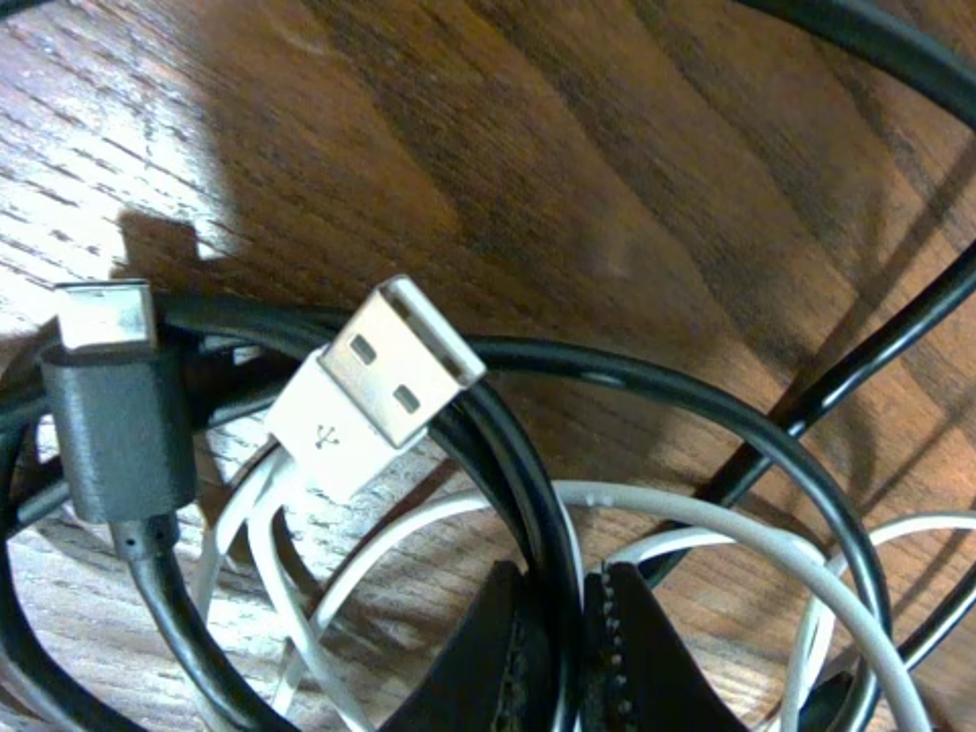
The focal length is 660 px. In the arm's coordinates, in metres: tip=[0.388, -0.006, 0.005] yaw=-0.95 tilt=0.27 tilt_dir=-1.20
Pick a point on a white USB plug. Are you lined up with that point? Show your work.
White USB plug: pixel (373, 385)
Where the gripper would land: (559, 600)
Error right in the picture: about -0.021 m
Error up in the picture: about 0.041 m
Picture right, in the arm's axes = (cos(yaw), sin(yaw)) = (cos(-0.95), sin(-0.95)) = (0.582, -0.813)
Picture up, in the arm's axes = (-sin(yaw), cos(yaw)) = (0.813, 0.582)
Move = error right * picture right + error up * picture up = -0.021 * (0.582, -0.813) + 0.041 * (0.813, 0.582) = (0.021, 0.041) m
Target = tip + move = (0.388, -0.006) + (0.021, 0.041) = (0.409, 0.035) m
Length of the move = sqrt(0.021^2 + 0.041^2) = 0.046 m
Lined up (within 0.02 m)? 0.046 >= 0.02, so no
